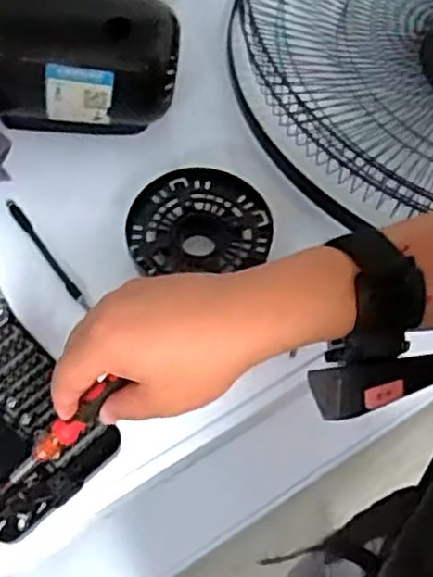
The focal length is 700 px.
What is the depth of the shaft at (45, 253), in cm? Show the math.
Edges: (7, 200), (88, 310)
Physical size: about 11.2 cm
Apparent size = sqrt((88 - 7)^2 + (310 - 200)^2) = 137 px
Depth = focal length * physical size / apparent size = 700 * 11.2 / 137 = 57.2 cm
